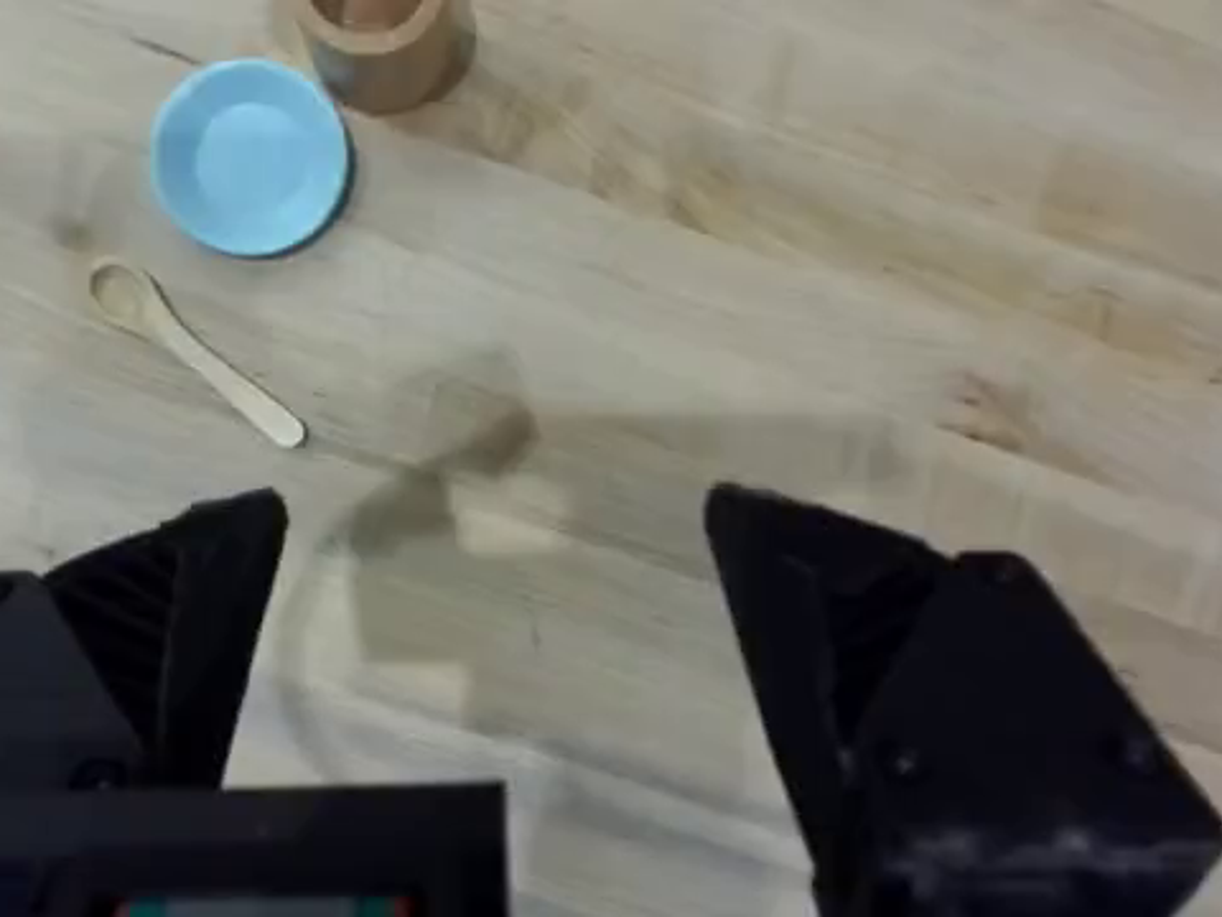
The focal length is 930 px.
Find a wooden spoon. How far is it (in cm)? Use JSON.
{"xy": [199, 352], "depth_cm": 38.2}
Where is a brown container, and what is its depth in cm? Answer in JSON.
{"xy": [388, 39], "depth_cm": 32.9}
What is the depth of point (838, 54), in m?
0.392
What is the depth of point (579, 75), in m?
0.390
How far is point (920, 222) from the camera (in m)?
0.392
